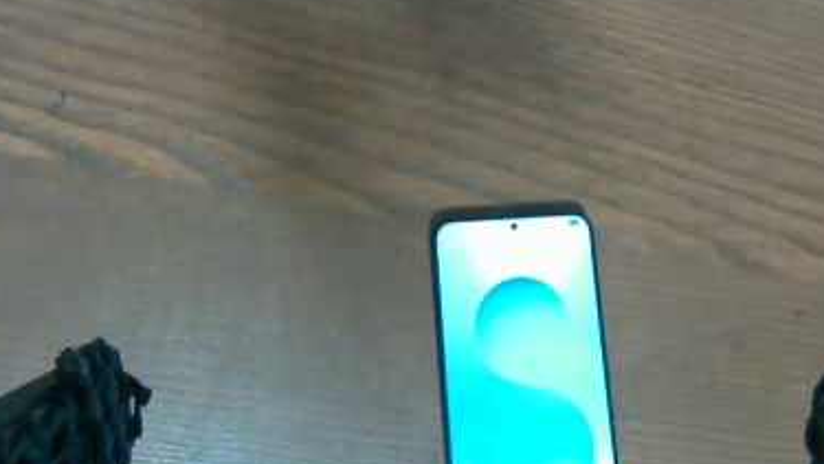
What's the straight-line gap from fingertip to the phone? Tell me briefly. About 22.4 cm straight-line.
